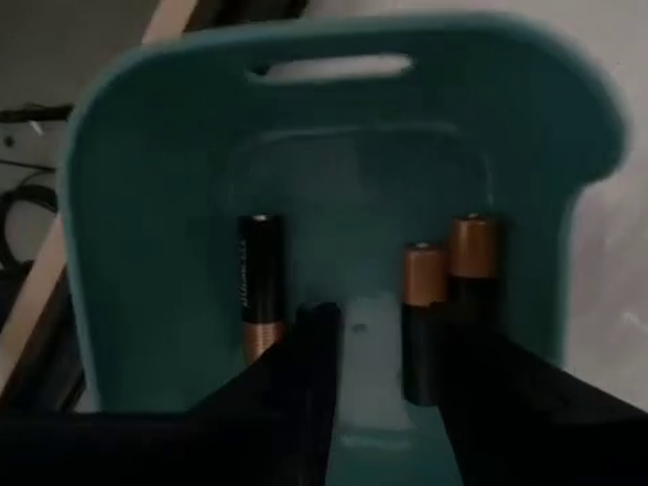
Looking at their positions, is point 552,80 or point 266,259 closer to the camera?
point 552,80

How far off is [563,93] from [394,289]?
2.89 inches

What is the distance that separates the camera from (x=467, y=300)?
4.61 inches

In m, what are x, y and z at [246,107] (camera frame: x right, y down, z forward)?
(-0.020, -0.034, 0.112)

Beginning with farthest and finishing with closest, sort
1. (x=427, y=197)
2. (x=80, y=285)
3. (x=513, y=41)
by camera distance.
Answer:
(x=427, y=197) > (x=80, y=285) > (x=513, y=41)

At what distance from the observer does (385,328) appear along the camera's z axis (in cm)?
13.5

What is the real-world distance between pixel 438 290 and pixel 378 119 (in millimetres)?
50

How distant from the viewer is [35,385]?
0.153 m

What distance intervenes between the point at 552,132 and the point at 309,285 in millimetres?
80

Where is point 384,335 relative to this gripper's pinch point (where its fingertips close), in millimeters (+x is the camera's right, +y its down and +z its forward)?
(5, 9, 27)

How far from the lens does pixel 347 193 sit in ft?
0.422

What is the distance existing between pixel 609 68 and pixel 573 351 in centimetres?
8.1

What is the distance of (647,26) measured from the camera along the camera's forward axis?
0.358 ft

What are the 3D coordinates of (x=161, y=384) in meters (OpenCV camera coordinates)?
(-0.043, 0.037, 0.115)

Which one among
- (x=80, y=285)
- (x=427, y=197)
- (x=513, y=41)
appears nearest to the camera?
(x=513, y=41)

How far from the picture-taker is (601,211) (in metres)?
0.120

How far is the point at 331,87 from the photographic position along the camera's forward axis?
4.19 inches

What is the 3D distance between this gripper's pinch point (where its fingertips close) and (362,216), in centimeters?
3.5

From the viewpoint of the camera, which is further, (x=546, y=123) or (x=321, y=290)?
(x=321, y=290)

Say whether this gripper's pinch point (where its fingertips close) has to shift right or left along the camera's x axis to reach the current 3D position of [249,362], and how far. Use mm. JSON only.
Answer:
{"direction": "left", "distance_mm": 36}

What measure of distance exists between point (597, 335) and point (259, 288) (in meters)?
0.101

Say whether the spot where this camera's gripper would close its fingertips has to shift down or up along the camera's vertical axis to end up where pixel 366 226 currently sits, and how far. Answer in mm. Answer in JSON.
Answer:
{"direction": "up", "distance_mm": 25}

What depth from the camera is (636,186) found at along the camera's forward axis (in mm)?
117

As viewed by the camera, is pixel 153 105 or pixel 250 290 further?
pixel 250 290

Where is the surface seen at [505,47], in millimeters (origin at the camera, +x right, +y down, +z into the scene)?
(30, -32, 71)

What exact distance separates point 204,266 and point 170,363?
29 mm

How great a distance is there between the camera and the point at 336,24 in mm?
71
